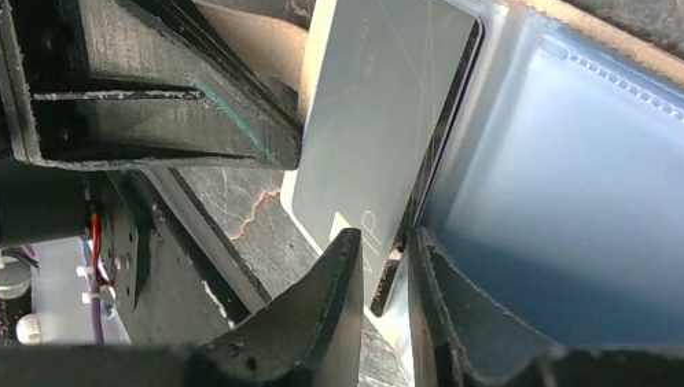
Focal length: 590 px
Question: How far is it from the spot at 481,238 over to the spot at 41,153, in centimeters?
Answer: 13.7 cm

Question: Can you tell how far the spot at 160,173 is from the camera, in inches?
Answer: 13.5 in

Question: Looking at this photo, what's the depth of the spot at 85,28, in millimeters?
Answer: 182 mm

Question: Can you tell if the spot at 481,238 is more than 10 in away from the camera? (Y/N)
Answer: N

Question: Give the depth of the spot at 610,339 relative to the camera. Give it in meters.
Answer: 0.111 m

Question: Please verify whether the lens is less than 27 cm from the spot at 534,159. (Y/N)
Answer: Y

